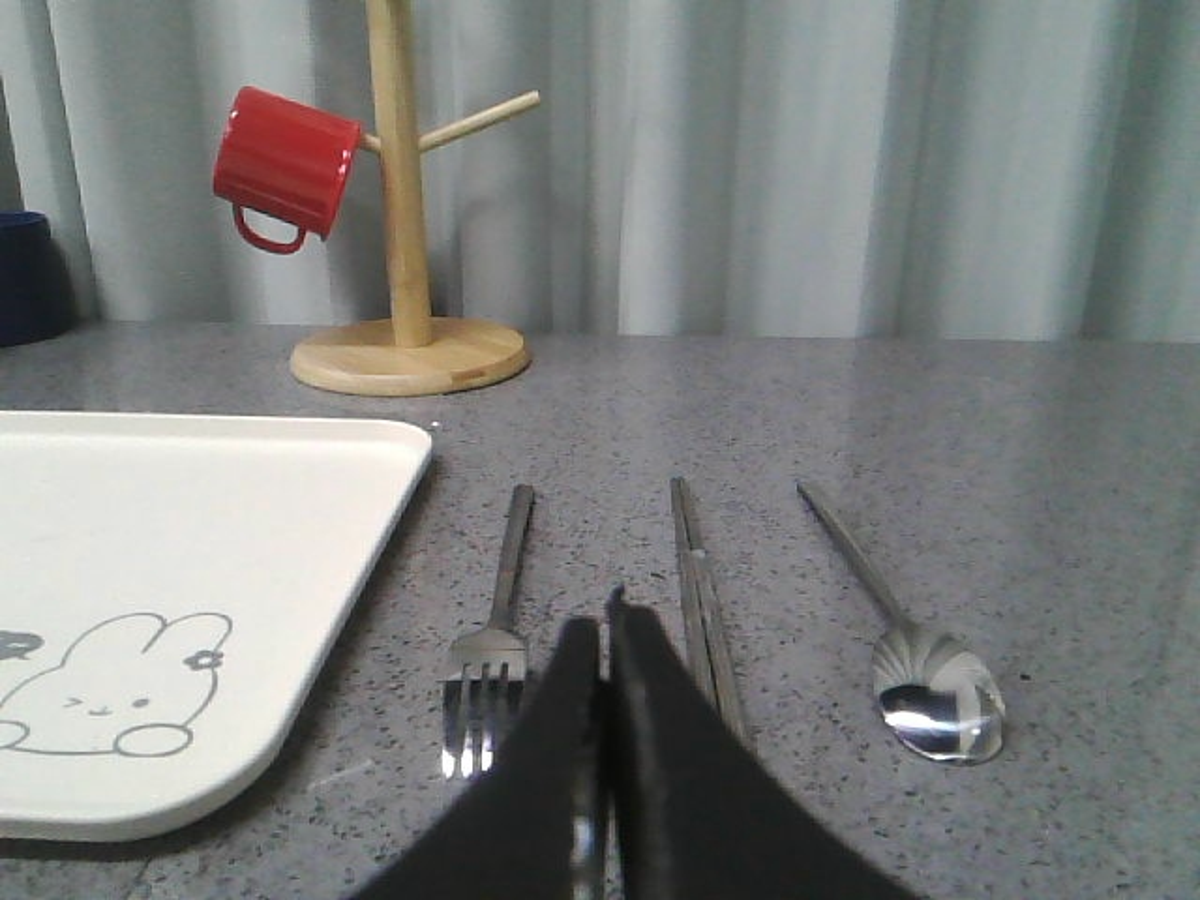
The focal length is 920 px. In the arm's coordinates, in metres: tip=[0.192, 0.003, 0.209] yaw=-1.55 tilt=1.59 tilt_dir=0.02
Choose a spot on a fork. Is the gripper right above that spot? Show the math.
Fork: pixel (484, 675)
Going straight down, the gripper lands: below the picture
Offset right in the picture: about -0.037 m
Offset up in the picture: about 0.130 m
Picture right, in the arm's axes = (cos(yaw), sin(yaw)) = (cos(-1.55), sin(-1.55)) = (0.021, -1.000)
Picture up, in the arm's axes = (-sin(yaw), cos(yaw)) = (1.000, 0.021)
Move = offset right * picture right + offset up * picture up = -0.037 * (0.021, -1.000) + 0.130 * (1.000, 0.021) = (0.129, 0.040) m
Target = tip + move = (0.192, 0.003) + (0.129, 0.040) = (0.321, 0.043) m
Length of the move = sqrt(0.129^2 + 0.040^2) = 0.135 m
Lined up (within 0.02 m)? 0.135 >= 0.02, so no
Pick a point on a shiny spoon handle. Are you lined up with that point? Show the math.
Shiny spoon handle: pixel (814, 497)
Going straight down, the gripper lands: below the picture
Offset right in the picture: about 0.091 m
Offset up in the picture: about 0.277 m
Picture right, in the arm's axes = (cos(yaw), sin(yaw)) = (cos(-1.55), sin(-1.55)) = (0.021, -1.000)
Picture up, in the arm's axes = (-sin(yaw), cos(yaw)) = (1.000, 0.021)
Move = offset right * picture right + offset up * picture up = 0.091 * (0.021, -1.000) + 0.277 * (1.000, 0.021) = (0.279, -0.085) m
Target = tip + move = (0.192, 0.003) + (0.279, -0.085) = (0.471, -0.082) m
Length of the move = sqrt(0.279^2 + (-0.085)^2) = 0.292 m
Lined up (within 0.02 m)? 0.292 >= 0.02, so no
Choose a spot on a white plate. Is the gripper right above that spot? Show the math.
White plate: pixel (190, 554)
Going straight down, the gripper lands: below the picture
Offset right in the picture: about -0.161 m
Offset up in the picture: about 0.220 m
Picture right, in the arm's axes = (cos(yaw), sin(yaw)) = (cos(-1.55), sin(-1.55)) = (0.021, -1.000)
Picture up, in the arm's axes = (-sin(yaw), cos(yaw)) = (1.000, 0.021)
Move = offset right * picture right + offset up * picture up = -0.161 * (0.021, -1.000) + 0.220 * (1.000, 0.021) = (0.217, 0.166) m
Target = tip + move = (0.192, 0.003) + (0.217, 0.166) = (0.409, 0.169) m
Length of the move = sqrt(0.217^2 + 0.166^2) = 0.273 m
Lined up (within 0.02 m)? 0.273 >= 0.02, so no
